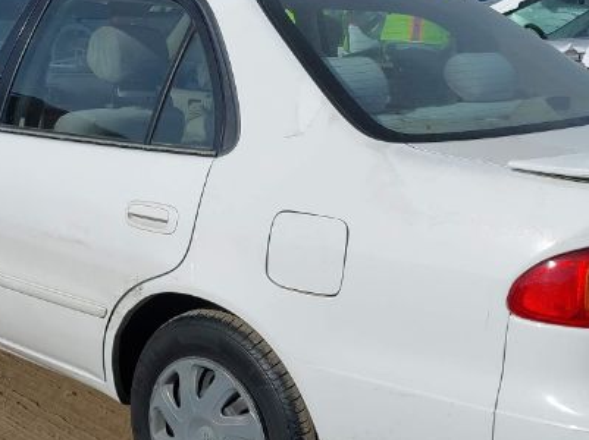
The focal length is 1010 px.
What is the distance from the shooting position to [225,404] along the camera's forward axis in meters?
2.79

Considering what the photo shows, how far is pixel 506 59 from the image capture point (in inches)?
130

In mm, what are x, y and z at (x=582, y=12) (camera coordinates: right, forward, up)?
(1972, 6966, 1423)

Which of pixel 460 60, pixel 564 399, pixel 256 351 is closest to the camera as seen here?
pixel 564 399

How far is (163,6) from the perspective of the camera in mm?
3154

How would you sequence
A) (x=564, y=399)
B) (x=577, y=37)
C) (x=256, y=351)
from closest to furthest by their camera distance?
(x=564, y=399) < (x=256, y=351) < (x=577, y=37)

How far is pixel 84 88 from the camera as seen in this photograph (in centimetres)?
329

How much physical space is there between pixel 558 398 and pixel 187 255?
3.49 ft

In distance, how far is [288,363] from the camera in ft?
8.45

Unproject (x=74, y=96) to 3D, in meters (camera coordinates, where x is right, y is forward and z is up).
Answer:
(-0.72, 3.30, 0.40)

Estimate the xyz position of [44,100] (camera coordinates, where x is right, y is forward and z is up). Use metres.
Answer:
(-0.83, 3.36, 0.40)

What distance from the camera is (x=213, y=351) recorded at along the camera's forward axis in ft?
8.95

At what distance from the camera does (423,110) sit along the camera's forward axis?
2842mm

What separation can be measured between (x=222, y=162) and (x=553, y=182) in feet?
2.96

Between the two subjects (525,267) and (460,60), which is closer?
(525,267)

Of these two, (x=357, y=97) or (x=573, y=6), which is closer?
(x=357, y=97)

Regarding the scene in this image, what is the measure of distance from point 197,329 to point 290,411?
1.18ft

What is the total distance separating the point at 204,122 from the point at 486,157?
0.83 meters

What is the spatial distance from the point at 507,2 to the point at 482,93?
165 inches

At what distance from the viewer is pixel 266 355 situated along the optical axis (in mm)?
2627

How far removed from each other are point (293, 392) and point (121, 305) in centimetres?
65

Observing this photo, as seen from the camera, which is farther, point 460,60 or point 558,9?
point 558,9

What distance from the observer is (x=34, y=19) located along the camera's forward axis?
3.46 metres
